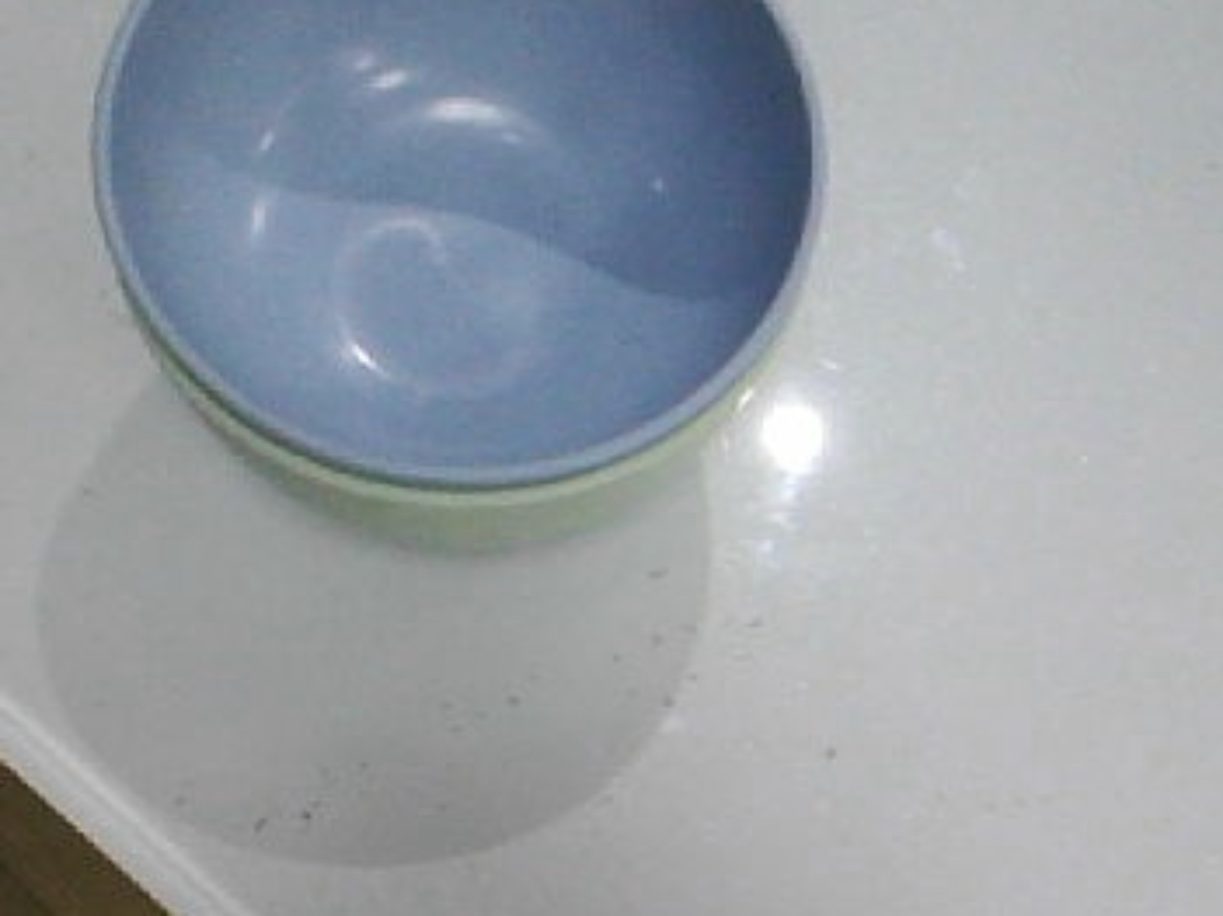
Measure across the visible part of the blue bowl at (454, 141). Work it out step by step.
True span ≈ 13.3 cm
Edges: (99, 182), (817, 182)
Span in the image = 817 - 99 = 718 px
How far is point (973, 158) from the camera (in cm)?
41.4
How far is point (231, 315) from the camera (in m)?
0.348
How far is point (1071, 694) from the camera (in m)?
0.357
